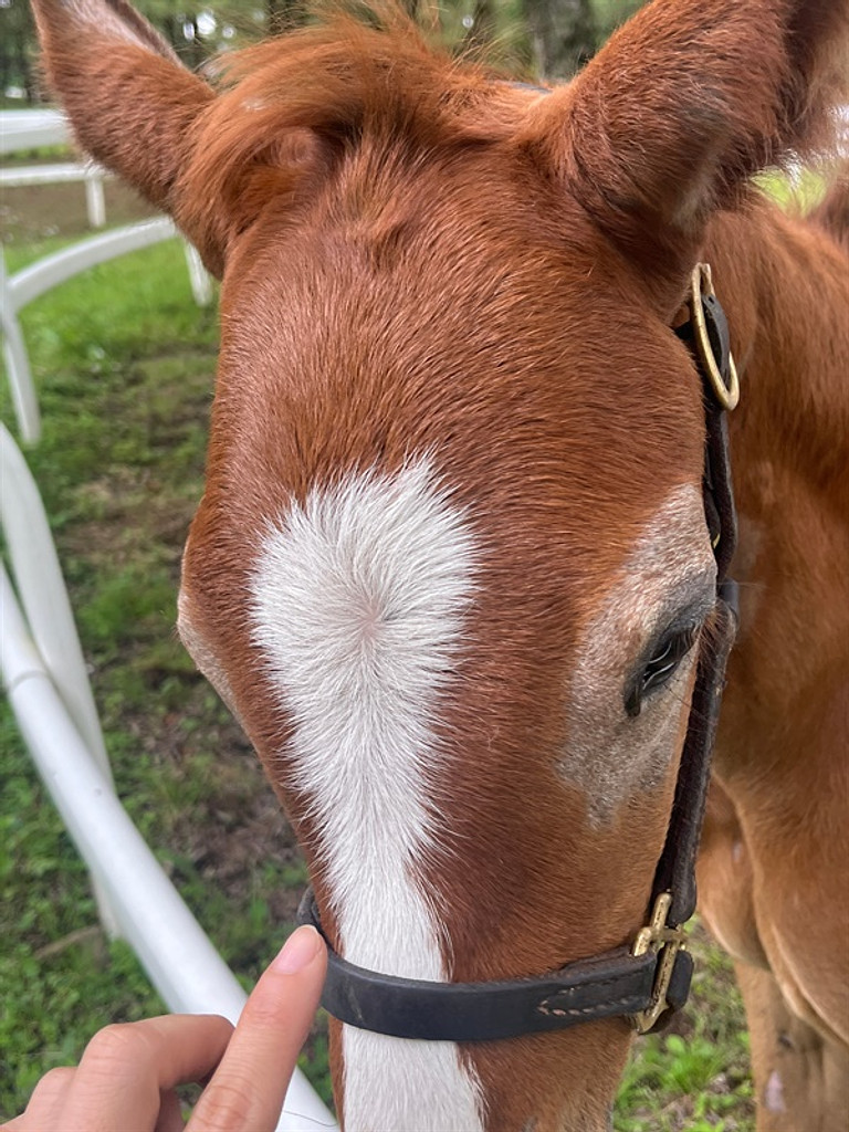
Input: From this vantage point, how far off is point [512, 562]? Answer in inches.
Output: 16.9 inches.
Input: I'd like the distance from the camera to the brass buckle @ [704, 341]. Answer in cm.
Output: 48.1 centimeters.
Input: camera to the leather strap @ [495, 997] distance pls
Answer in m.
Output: 0.457 meters.
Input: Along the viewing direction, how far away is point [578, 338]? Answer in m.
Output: 0.448 meters.
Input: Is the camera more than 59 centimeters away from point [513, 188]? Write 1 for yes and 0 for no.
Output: 0
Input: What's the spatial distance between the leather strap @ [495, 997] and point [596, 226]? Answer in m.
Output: 0.264 meters.
